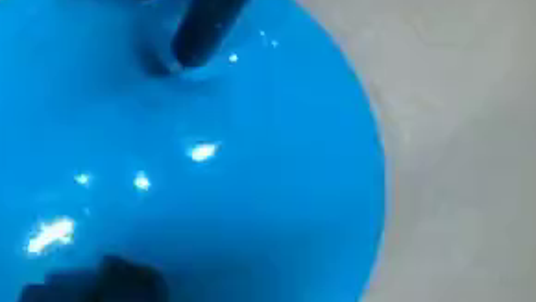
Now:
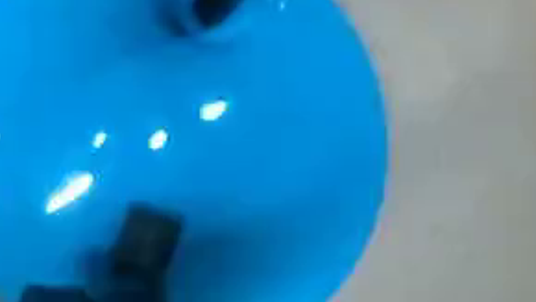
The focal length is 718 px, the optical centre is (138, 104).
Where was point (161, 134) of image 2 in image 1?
[143, 178]
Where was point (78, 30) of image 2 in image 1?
[57, 68]
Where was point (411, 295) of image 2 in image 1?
out of view
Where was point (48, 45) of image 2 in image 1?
[26, 83]
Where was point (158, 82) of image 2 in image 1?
[139, 123]
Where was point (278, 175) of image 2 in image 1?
[264, 223]
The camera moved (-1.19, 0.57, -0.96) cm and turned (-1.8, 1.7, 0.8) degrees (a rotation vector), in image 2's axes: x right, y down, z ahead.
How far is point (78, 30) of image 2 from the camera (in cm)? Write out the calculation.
Same point in image 1: (57, 68)
Lens distortion: small
Without the rotation = (57, 68) rotated by (1.8, -1.7, -0.8) degrees = (34, 46)
Parallax in x = 34 - 78 = -44 px
Pixels from centre = 34 - 138 = -104 px
Depth = (focal length * move right - pixels from centre * move ahead) / parallax = (718 * (-1.19) - (-104) * (-0.96)) / (-44) = (-854.42 - 99.84) / (-44) = -954.26 / (-44) = 21.7 cm
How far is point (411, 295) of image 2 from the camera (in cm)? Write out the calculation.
Same point in image 1: out of view, so can't triangulate
Depth by eye: about 22.4 cm
